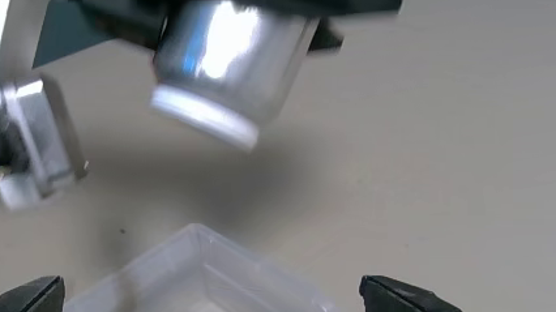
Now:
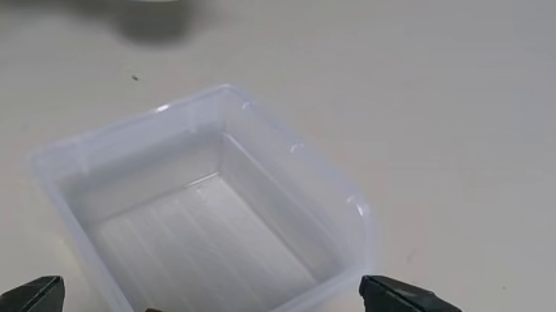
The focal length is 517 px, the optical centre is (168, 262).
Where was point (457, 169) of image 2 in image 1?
[415, 242]
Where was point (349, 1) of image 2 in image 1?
[290, 123]
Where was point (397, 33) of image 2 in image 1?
[337, 139]
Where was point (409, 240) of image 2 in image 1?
out of view
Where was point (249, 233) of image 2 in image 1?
out of view
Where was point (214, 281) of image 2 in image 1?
out of view
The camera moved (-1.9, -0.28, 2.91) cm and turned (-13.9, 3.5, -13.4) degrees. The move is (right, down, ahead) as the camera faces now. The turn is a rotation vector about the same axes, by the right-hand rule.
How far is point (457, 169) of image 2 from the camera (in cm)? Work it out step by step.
Same point in image 1: (415, 242)
Lens distortion: small
Corrected for the turn = (415, 242) rotated by (13.9, -3.5, 13.4) degrees = (396, 172)
Parallax in x = 396 - 457 = -61 px
Pixels from centre = 396 - 168 = 228 px
Depth = (focal length * move right - pixels from centre * move ahead) / parallax = (517 * (-1.9) - 228 * 2.91) / (-61) = (-982.3 - 663.48) / (-61) = -1645.78 / (-61) = 27.0 cm
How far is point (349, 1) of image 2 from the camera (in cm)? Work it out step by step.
Same point in image 1: (290, 123)
Lens distortion: small
Corrected for the turn = (290, 123) rotated by (13.9, -3.5, 13.4) degrees = (313, 13)
Parallax in x = 313 - 349 = -36 px
Pixels from centre = 313 - 168 = 145 px
Depth = (focal length * move right - pixels from centre * move ahead) / parallax = (517 * (-1.9) - 145 * 2.91) / (-36) = (-982.3 - 421.95) / (-36) = -1404.25 / (-36) = 39.0 cm
